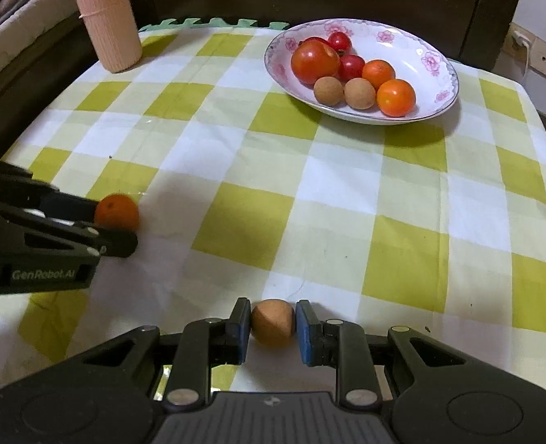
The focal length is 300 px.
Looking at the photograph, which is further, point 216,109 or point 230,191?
point 216,109

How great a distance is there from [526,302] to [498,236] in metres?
0.055

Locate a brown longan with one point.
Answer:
(272, 322)

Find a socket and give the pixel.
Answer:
[534, 48]

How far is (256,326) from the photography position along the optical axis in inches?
5.41

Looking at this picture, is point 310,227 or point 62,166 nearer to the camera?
point 310,227

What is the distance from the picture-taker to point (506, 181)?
20.8 centimetres

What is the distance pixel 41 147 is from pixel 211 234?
0.246 m

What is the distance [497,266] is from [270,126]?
21.3cm

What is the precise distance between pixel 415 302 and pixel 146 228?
189 millimetres

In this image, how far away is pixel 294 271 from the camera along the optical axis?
18.6cm

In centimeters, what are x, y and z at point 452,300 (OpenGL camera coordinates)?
(11.5, -4.9, -16.6)

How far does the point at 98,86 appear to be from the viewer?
31.1cm

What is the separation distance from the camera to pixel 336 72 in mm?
244

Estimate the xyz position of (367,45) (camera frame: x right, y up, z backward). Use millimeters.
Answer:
(106, 201, -293)

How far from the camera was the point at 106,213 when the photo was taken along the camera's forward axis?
0.607 feet

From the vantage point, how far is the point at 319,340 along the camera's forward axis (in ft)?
0.325

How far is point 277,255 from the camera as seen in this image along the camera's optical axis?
0.192 m

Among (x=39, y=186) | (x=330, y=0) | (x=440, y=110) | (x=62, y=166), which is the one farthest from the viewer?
(x=330, y=0)
